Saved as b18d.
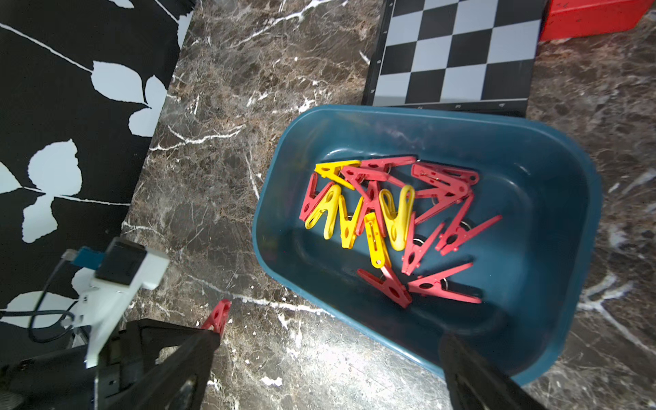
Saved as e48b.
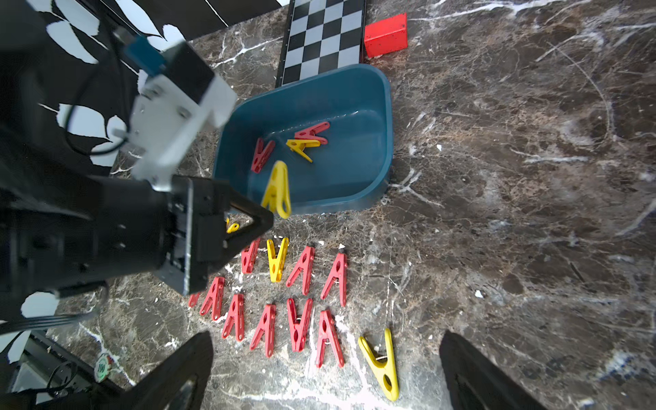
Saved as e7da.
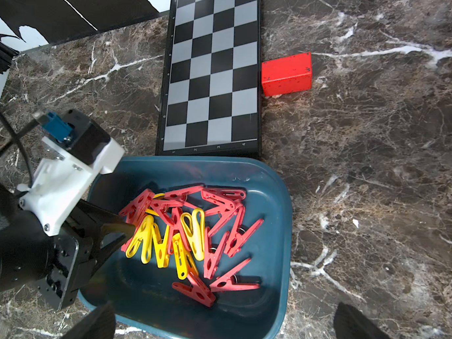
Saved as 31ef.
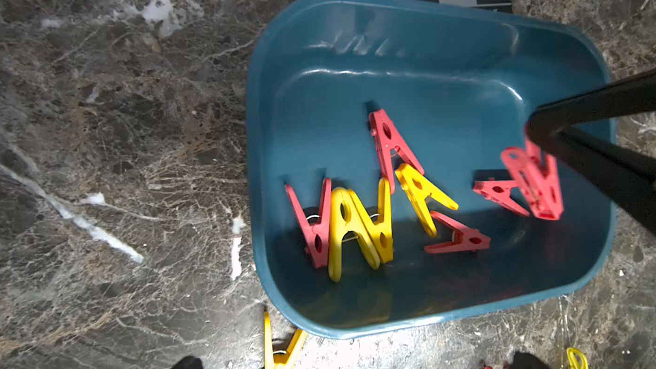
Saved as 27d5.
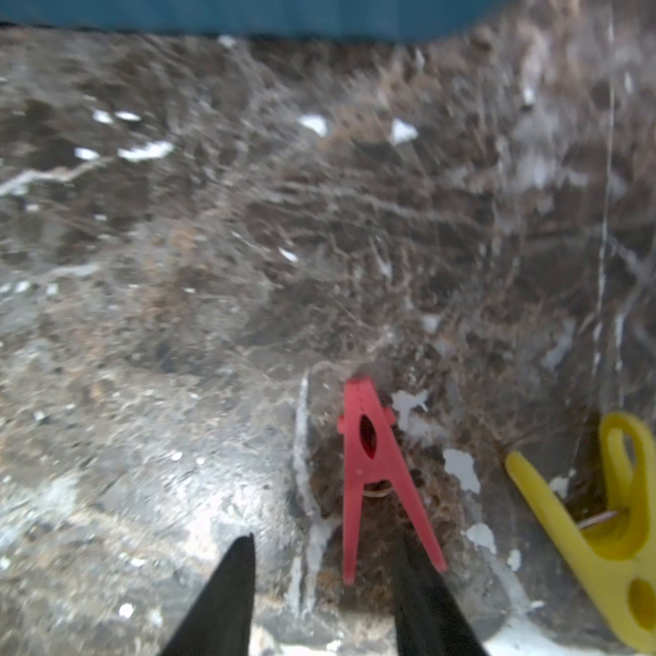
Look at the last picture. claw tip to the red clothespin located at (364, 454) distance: 25mm
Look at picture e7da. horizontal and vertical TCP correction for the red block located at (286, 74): 75mm right, 82mm up
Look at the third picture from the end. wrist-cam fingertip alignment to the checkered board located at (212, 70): 16mm left, 86mm up
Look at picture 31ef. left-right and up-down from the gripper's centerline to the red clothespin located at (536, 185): 105mm right, 9mm up
